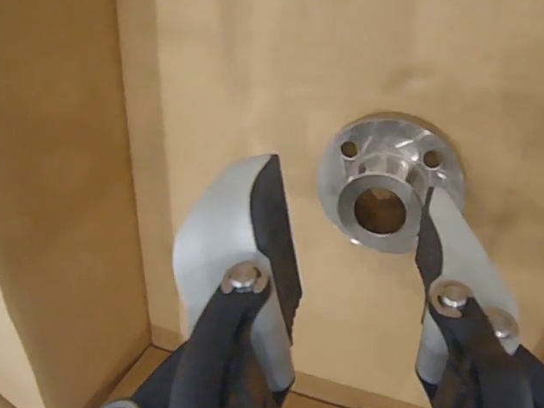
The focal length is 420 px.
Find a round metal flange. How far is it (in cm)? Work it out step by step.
Location: (376, 173)
Opposite edges: (335, 223), (441, 137)
Span in pixels = √((441 - 335)² + (223 - 137)²) = 136 px
Physical span ≈ 4.8 cm
Depth = focal length × physical span / span in pixels = 420 × 4.8 / 136 = 14.8 cm
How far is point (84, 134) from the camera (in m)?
0.156
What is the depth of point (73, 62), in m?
0.143
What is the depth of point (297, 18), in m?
0.138
